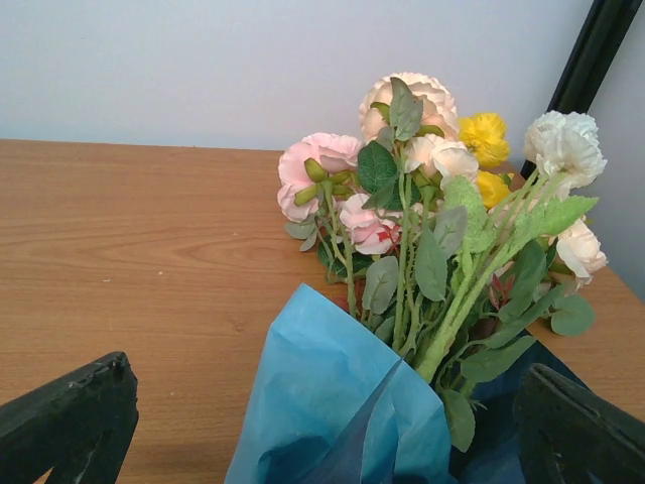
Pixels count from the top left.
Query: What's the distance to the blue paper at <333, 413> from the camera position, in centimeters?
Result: approximately 14.6 cm
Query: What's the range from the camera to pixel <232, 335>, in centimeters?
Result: approximately 24.4 cm
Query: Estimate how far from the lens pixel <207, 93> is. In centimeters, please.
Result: approximately 43.0 cm
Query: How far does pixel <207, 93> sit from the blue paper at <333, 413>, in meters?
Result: approximately 0.385 m
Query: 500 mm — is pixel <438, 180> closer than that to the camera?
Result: yes
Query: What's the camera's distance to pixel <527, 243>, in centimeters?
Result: approximately 24.5 cm
